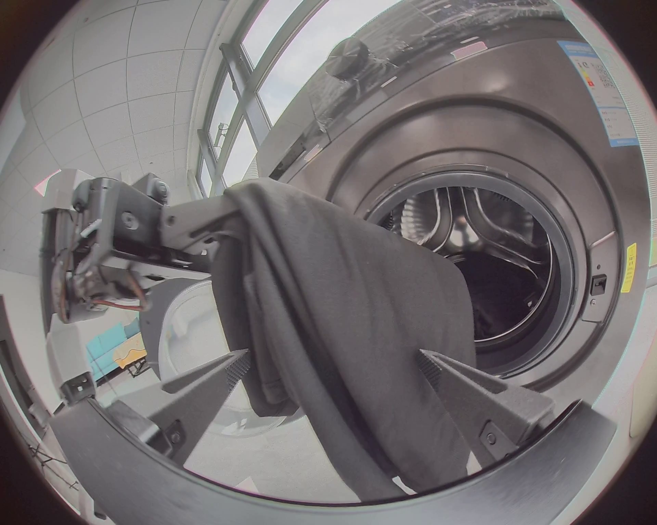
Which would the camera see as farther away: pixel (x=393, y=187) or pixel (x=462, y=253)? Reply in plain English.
Pixel (x=462, y=253) is more distant.
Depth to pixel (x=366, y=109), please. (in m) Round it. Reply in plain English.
Estimated at 0.16 m.
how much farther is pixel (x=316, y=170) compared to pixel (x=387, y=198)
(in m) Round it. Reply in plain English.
That's about 0.05 m.
